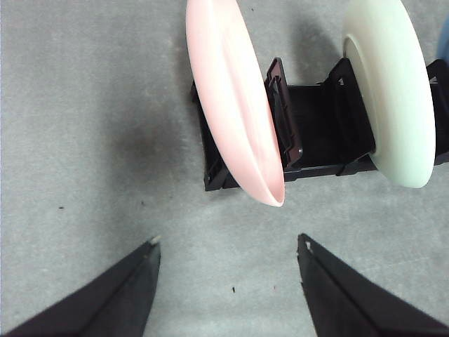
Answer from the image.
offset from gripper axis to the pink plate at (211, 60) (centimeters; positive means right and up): [-1, 7]
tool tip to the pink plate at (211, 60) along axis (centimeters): 8
